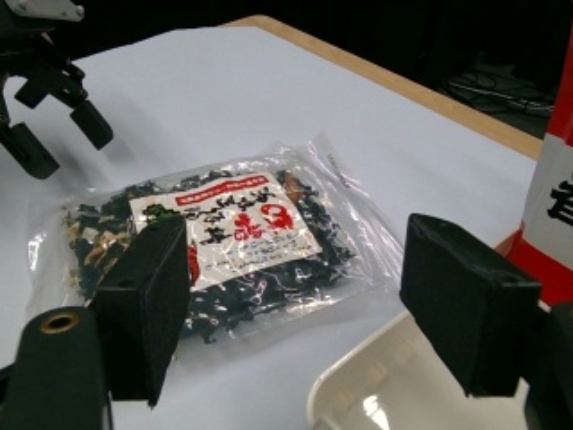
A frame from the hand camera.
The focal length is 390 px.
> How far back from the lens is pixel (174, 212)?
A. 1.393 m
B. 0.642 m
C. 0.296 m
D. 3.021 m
C.
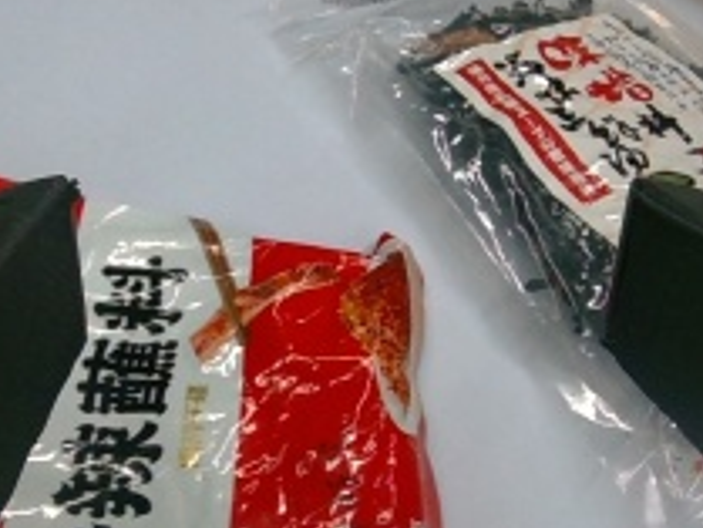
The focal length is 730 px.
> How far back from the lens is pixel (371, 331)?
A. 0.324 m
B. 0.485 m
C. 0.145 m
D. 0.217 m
D.
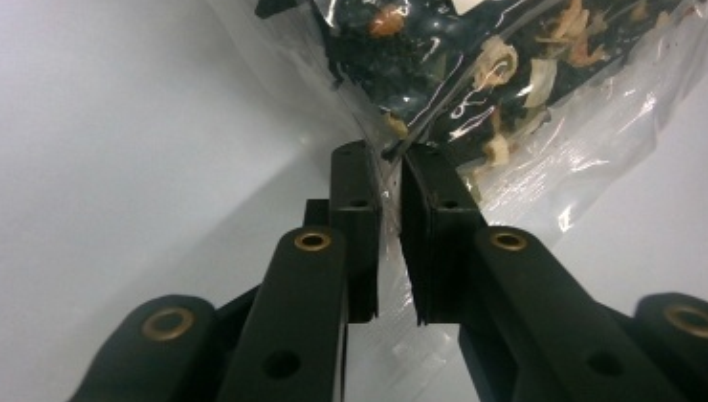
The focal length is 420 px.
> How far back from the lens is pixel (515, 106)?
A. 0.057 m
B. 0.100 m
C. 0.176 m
B.
